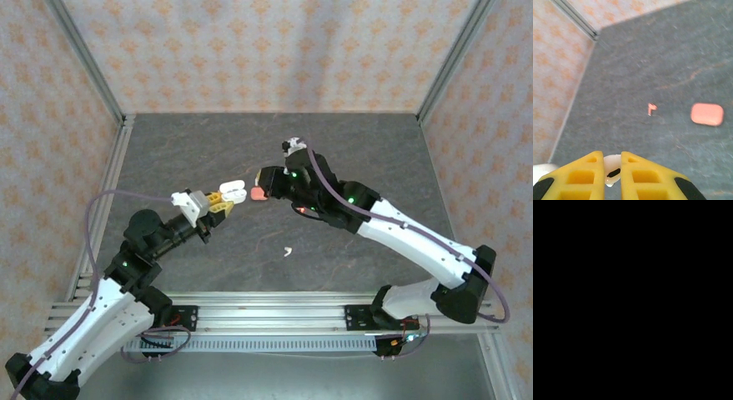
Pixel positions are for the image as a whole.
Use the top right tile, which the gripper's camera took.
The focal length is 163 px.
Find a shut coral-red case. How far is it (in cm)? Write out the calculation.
Location: (707, 113)
Endpoints: (705, 124), (708, 103)
Size in the image = √((708 − 705)² + (124 − 103)²) = 21 px
True size ≈ 4.5 cm
Distance from the camera = focal length × true size / size in the image = 163 × 4.5 / 21 = 34.9 cm
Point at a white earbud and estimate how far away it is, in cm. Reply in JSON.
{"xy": [612, 169], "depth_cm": 9.6}
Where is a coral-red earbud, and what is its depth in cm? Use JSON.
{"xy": [652, 108], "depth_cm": 43.5}
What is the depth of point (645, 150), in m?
0.408
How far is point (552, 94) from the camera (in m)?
0.707
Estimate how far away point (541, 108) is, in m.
0.672
